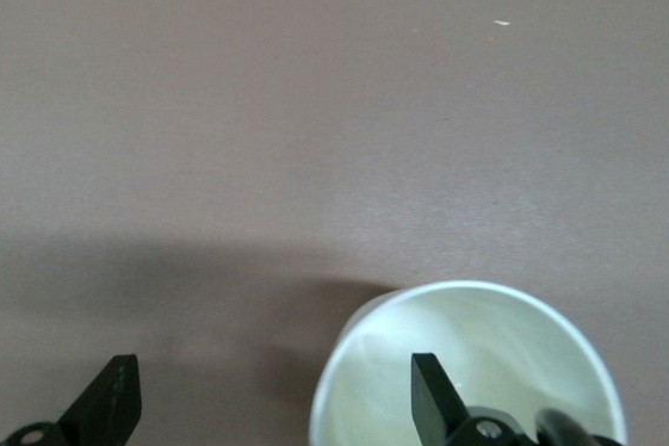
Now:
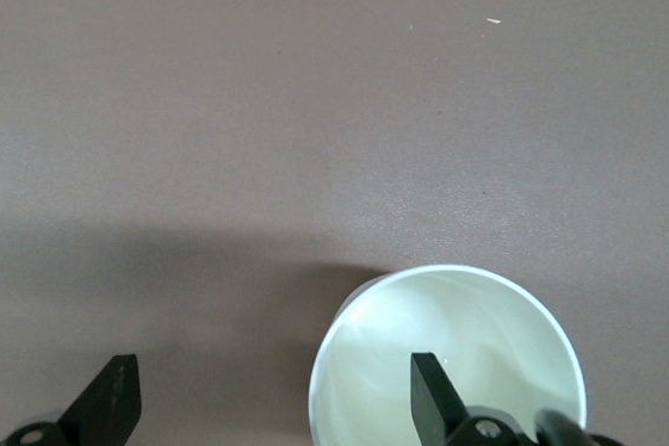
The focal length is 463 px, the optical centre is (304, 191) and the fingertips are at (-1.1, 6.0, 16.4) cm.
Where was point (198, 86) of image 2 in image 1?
[193, 94]
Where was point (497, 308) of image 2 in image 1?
[516, 326]
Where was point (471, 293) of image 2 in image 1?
[486, 311]
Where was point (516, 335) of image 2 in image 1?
[537, 356]
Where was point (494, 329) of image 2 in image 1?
[512, 348]
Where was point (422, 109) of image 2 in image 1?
[428, 115]
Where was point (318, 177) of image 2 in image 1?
[320, 187]
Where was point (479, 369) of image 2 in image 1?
[498, 391]
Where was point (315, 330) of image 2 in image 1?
[318, 352]
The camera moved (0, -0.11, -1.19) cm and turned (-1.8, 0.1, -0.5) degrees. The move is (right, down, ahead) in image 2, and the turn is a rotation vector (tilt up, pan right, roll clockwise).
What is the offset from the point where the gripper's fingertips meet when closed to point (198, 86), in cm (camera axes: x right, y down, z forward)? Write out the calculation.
In image 1: (193, 94)
Lens distortion: small
Without the rotation = (193, 94) rotated by (1.8, -0.1, 0.5) degrees = (192, 78)
Shift in y = 78 - 86 = -8 px, too small to triangulate
Estimated depth ≈ 22.3 cm
Right of the camera = (x - centre x) * depth / focal length = (198 - 304) * 22.3 / 463 = -5.1 cm
Down from the camera = (y - centre y) * depth / focal length = (86 - 191) * 22.3 / 463 = -5.1 cm
From the fingertips = (right, down, depth) - fingertips = (-5.1, -5.1, 22.3) - (-1.1, 6.0, 16.4) = (-4.0, -11.1, 5.9) cm
Would closing now pinch that exact spot? no
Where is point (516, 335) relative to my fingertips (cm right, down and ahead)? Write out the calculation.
In image 1: (537, 356)
Lens distortion: small
Without the rotation = (537, 356) rotated by (1.8, -0.1, 0.5) degrees = (532, 342)
Shift in x = 532 - 516 = 16 px
Pixels from centre = 532 - 304 = 228 px
Depth = (focal length * move right - pixels from centre * move ahead) / shift = (463 * 0 - 228 * (-1.19)) / 16 = (0 - (-271.32)) / 16 = 271.32 / 16 = 17.0 cm
Right of the camera = (x - centre x) * depth / focal length = (516 - 304) * 17.0 / 463 = 7.8 cm
Down from the camera = (y - centre y) * depth / focal length = (335 - 191) * 17.0 / 463 = 5.3 cm
From the fingertips = (right, down, depth) - fingertips = (7.8, 5.3, 17.0) - (-1.1, 6.0, 16.4) = (8.9, -0.7, 0.6) cm
Would closing now pinch that exact spot? no
